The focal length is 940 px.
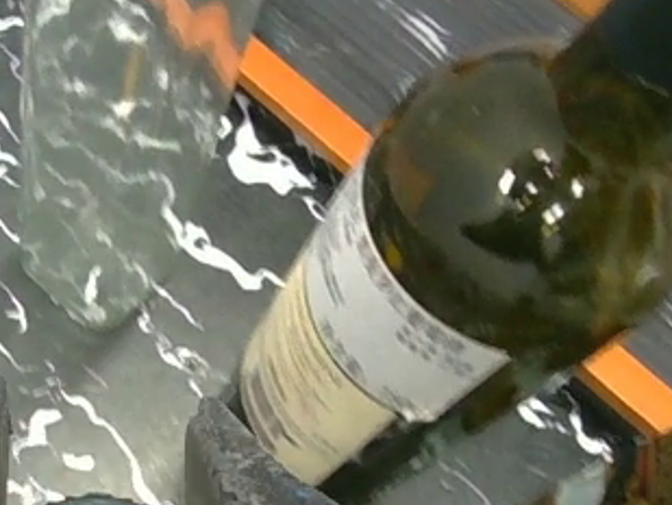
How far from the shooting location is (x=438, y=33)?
1.672ft

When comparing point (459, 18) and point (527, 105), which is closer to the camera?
point (527, 105)

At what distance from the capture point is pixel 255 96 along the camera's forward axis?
43.8cm

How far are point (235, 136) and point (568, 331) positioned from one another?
258 mm

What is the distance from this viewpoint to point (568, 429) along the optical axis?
0.424 meters

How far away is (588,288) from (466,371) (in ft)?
0.111

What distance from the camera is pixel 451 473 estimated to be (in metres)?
0.397

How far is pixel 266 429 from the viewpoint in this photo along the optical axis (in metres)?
0.313

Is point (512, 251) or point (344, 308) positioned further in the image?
point (344, 308)

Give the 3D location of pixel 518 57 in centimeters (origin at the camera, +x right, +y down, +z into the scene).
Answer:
(3.6, -4.0, 21.1)

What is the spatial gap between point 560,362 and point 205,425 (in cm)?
12.1

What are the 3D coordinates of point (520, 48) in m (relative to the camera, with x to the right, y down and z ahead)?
(0.037, -0.042, 0.214)

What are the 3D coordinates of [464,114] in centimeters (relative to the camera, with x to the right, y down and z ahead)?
(2.5, -2.9, 21.0)

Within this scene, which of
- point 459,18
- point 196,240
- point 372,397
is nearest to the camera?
point 372,397

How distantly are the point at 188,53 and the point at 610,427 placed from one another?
0.875ft

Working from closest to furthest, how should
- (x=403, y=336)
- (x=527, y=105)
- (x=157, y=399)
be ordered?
(x=527, y=105) → (x=403, y=336) → (x=157, y=399)

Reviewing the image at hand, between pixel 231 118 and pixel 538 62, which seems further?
pixel 231 118

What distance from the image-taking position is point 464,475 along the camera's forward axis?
15.72 inches

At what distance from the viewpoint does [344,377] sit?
0.843ft

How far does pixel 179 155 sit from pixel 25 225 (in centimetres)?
9.5

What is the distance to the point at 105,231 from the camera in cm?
32.3

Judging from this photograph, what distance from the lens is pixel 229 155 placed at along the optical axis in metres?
0.440

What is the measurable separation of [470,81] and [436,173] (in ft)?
0.069
